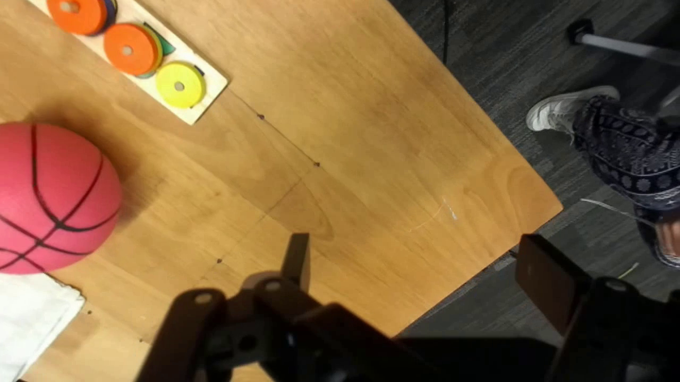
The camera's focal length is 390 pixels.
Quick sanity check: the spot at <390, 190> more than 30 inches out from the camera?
nope
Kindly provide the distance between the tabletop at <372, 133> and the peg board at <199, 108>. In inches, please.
6.1 inches or so.
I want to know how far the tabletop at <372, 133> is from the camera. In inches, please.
I'd estimate 14.5 inches.
